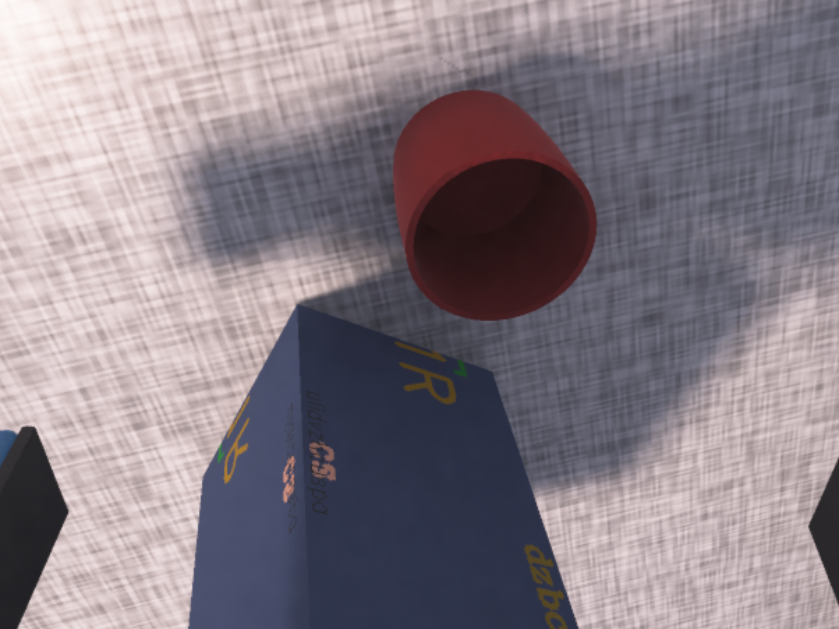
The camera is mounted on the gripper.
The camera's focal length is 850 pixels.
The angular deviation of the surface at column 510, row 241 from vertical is 4 deg.
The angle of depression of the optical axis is 54 deg.
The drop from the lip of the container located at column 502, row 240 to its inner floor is 0.025 m.
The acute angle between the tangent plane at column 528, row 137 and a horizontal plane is 89 deg.
